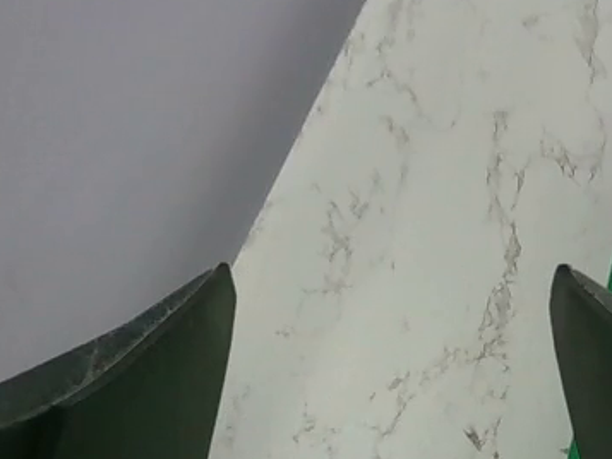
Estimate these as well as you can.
**the camera and point (86, 427) more than 5.8 centimetres apart? True or false?**
true

**Which sits further from the lens, point (160, 322) or point (379, 286)?**
point (379, 286)

**If you measured from the camera, how much farther would point (470, 11) be than point (479, 389)?**
8.4 centimetres

**Point (309, 370) and point (498, 221): which one is nearer to the camera?**
point (498, 221)

**how far point (470, 11) from point (86, 427)**
47.1 centimetres

